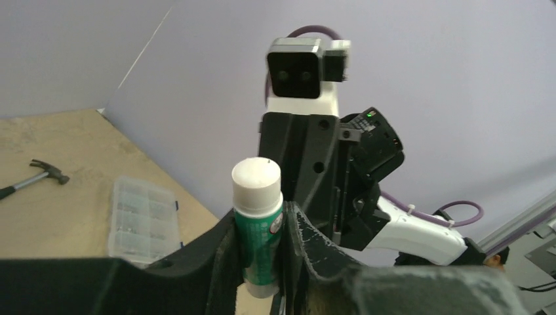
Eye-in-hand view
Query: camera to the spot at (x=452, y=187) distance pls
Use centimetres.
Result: around 73.3 centimetres
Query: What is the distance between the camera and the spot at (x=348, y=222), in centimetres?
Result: around 31.1 centimetres
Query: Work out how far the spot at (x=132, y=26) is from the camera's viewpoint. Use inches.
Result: around 26.3 inches
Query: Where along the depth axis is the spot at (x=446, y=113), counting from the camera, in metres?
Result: around 0.686 metres
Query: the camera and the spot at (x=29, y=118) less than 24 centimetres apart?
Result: no
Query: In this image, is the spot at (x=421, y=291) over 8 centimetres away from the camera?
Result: no
